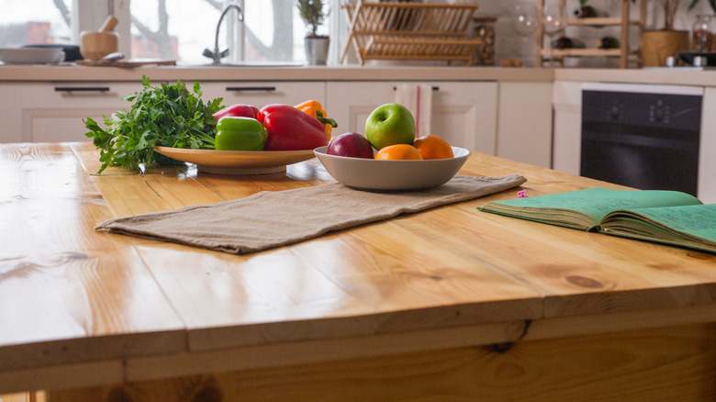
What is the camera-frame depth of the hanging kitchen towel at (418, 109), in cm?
336.7
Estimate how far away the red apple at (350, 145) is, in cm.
115.7
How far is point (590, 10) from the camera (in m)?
3.697
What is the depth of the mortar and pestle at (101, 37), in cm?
310.7
